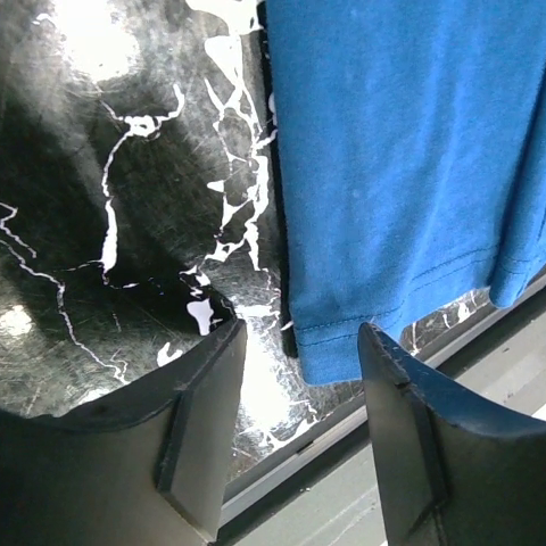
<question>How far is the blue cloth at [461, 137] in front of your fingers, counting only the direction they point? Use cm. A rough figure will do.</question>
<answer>6 centimeters</answer>
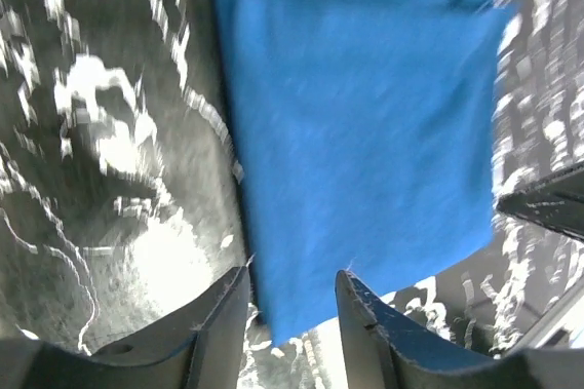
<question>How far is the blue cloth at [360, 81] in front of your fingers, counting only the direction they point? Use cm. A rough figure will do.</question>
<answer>14 centimeters</answer>
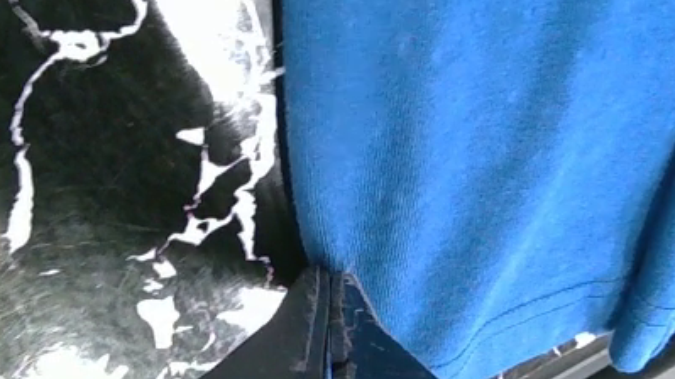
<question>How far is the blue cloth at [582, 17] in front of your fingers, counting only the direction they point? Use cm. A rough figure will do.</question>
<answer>4 centimeters</answer>
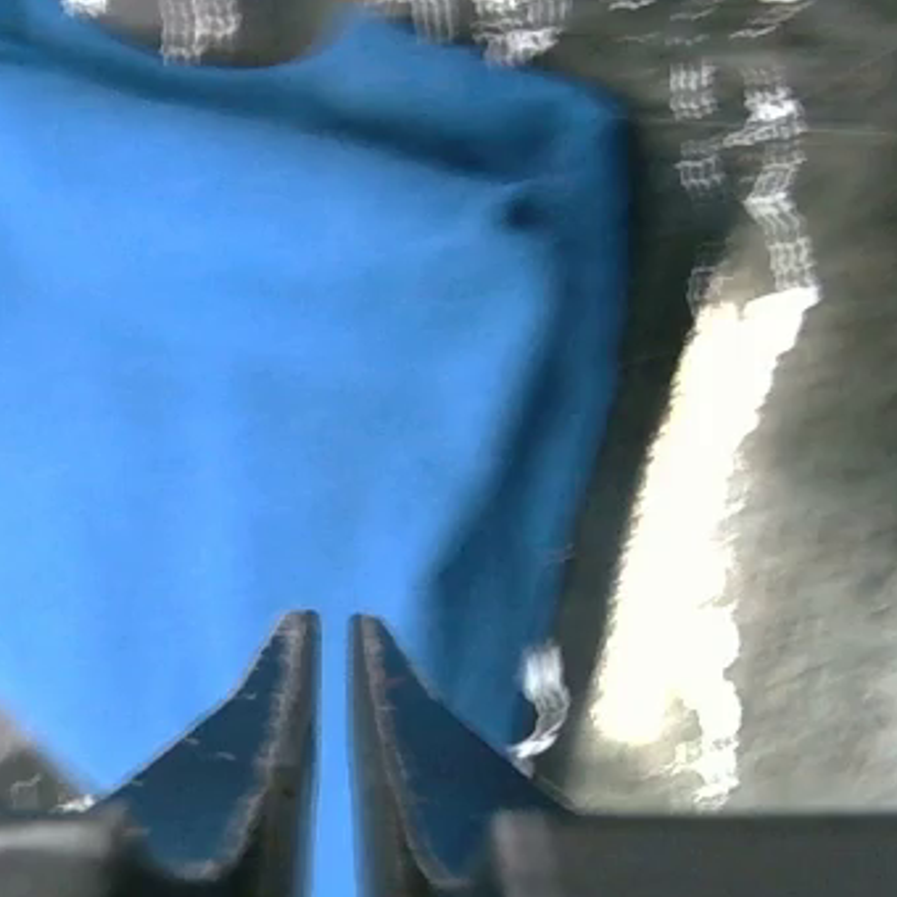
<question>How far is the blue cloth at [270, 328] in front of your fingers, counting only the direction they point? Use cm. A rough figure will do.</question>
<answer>9 centimeters</answer>
